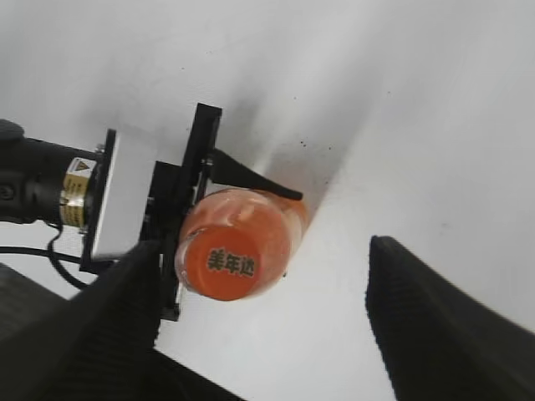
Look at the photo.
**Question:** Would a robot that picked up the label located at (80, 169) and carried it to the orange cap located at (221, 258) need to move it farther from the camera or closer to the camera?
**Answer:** closer

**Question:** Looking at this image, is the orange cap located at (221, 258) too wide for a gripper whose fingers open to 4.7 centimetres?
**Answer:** Nope.

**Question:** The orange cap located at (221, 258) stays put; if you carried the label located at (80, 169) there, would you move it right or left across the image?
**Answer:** right

